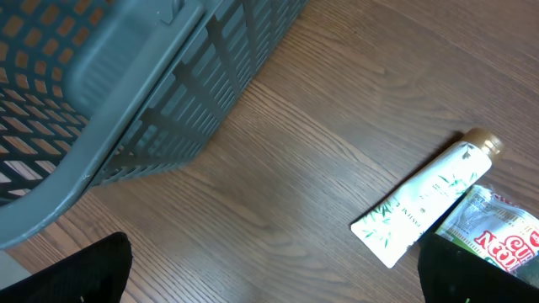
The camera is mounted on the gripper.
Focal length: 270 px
the gold cap sideways distance from gripper ... Right: 269 mm
the gold cap depth ... 347 mm
